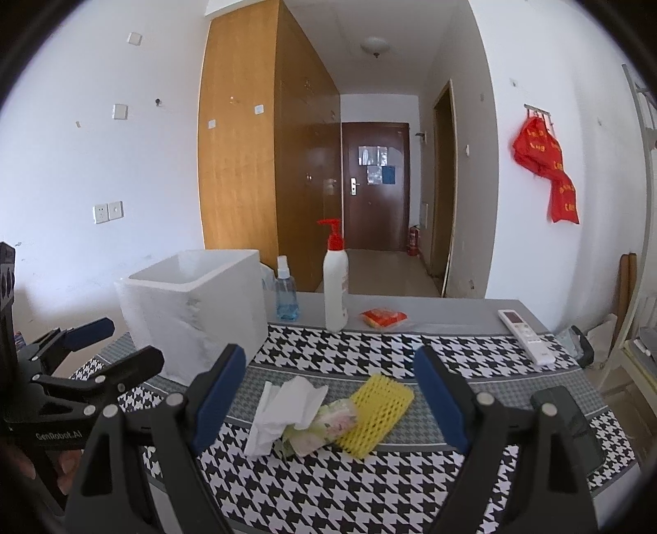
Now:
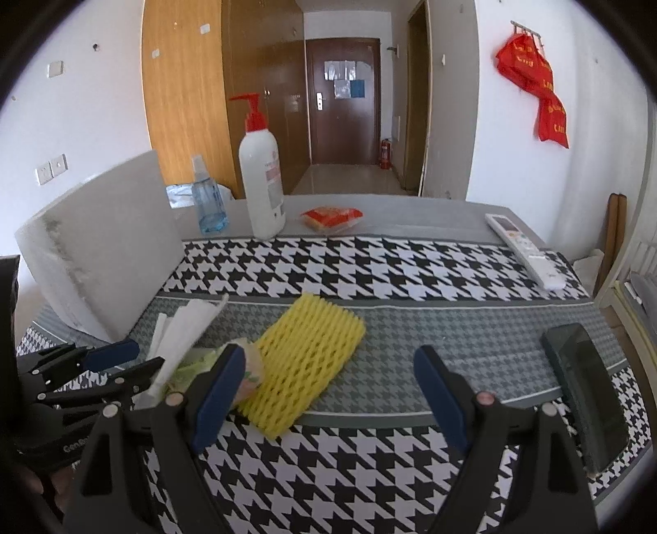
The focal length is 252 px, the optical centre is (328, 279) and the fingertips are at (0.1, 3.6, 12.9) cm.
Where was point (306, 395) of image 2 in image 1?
[381, 433]
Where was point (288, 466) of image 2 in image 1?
[369, 474]
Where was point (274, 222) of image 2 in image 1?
[342, 320]
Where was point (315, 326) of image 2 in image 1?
[384, 394]
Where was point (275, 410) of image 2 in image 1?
[364, 440]
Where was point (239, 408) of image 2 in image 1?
[336, 442]
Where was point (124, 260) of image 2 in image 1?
[234, 336]
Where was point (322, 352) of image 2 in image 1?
[390, 408]
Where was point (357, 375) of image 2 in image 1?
[408, 423]
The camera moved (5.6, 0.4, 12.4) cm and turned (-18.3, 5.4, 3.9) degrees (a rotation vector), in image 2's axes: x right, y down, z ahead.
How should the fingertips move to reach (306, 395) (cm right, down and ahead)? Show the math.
Same point in image 1: (381, 433)
Lens distortion: too large to triangulate
Estimated depth ~ 15.4 cm
Right of the camera ~ -1.5 cm
Down from the camera ~ 7.7 cm
Offset = (right, down, depth) - fingertips = (-1.5, 7.7, 15.4) - (0.1, 3.6, 12.9) = (-1.6, 4.1, 2.5) cm
Is that point where the fingertips would close? no
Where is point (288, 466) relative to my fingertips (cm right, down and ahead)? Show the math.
Same point in image 1: (369, 474)
Lens distortion: too large to triangulate
Estimated depth ~ 12.5 cm
Right of the camera ~ -2.5 cm
Down from the camera ~ 11.8 cm
Offset = (right, down, depth) - fingertips = (-2.5, 11.8, 12.5) - (0.1, 3.6, 12.9) = (-2.6, 8.2, -0.4) cm
Is that point where the fingertips would close? no
